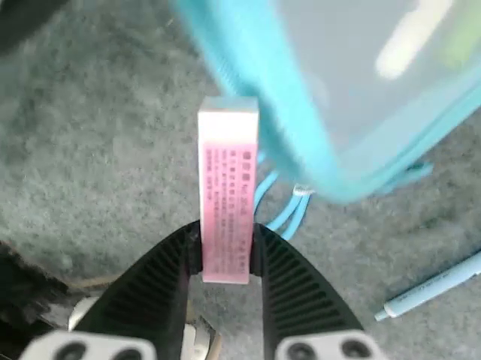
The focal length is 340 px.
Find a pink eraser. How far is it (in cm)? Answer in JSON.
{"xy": [227, 202], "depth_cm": 11.4}
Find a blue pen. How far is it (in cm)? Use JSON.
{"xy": [436, 289], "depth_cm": 22.7}
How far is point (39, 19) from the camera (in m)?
0.165
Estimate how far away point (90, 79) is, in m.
0.177
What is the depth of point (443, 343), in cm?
26.3
